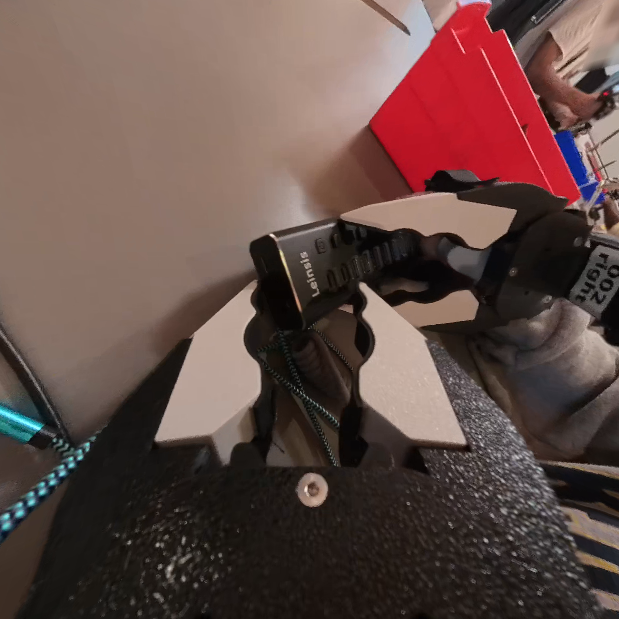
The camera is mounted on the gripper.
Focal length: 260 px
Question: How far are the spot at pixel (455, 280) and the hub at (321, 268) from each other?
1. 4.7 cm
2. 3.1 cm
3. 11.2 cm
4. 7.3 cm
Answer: 3

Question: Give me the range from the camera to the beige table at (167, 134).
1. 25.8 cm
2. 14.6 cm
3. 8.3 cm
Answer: 2

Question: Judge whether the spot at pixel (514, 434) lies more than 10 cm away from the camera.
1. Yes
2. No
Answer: 2

